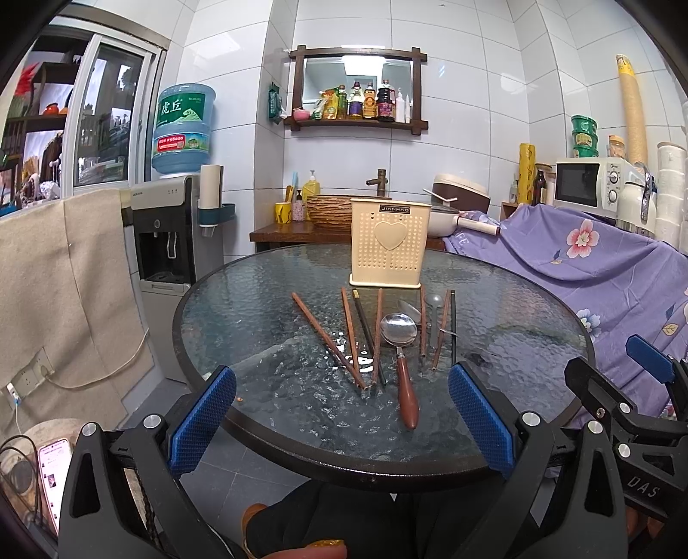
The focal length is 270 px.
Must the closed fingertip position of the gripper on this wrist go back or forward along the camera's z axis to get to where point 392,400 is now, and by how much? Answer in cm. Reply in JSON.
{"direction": "forward", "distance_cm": 8.9}

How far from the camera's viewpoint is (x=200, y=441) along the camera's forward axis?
0.239ft

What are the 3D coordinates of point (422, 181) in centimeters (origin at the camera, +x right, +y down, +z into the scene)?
(42.9, -58.7, 131.9)

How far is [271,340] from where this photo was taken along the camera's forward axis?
304 millimetres

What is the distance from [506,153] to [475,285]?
1240 millimetres

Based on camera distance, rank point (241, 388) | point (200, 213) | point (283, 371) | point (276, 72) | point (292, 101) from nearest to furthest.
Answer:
point (241, 388) → point (283, 371) → point (200, 213) → point (276, 72) → point (292, 101)

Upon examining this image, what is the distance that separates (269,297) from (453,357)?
11.46 inches

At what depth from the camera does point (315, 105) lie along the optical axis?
1.16 meters

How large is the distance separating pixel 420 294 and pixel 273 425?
0.34m

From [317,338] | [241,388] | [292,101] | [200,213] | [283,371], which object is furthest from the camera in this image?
[292,101]

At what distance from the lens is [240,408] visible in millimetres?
198

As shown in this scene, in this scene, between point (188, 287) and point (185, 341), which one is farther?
point (188, 287)

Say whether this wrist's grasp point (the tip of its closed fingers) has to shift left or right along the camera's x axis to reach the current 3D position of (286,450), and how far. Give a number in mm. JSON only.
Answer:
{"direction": "left", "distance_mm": 39}

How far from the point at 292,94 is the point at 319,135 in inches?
12.23

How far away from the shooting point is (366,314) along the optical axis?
1.243 feet

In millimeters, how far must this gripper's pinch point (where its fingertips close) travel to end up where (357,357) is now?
157

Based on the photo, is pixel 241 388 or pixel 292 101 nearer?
pixel 241 388

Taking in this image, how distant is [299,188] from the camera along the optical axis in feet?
4.51

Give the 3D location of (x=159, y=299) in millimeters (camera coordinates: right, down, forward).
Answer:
(-778, 43, 918)

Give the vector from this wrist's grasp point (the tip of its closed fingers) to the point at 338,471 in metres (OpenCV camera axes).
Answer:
(-0.003, 0.082, 0.009)

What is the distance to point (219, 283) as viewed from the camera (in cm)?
45.6

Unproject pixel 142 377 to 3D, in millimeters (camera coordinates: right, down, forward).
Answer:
(-940, 413, 911)

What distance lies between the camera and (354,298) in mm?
424

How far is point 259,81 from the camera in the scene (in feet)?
2.76

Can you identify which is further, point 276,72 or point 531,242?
point 276,72

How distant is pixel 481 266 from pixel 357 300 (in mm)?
433
